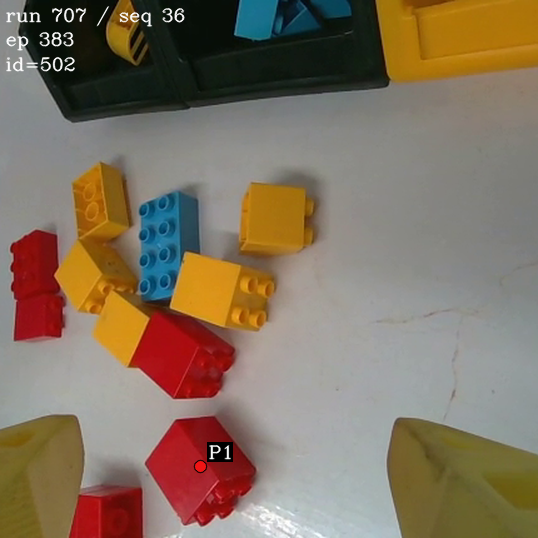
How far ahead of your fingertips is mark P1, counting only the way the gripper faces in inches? Approx. 3.8 in.
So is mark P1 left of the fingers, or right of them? Left.
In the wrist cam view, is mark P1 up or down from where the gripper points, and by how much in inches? Down: 4.6 in.
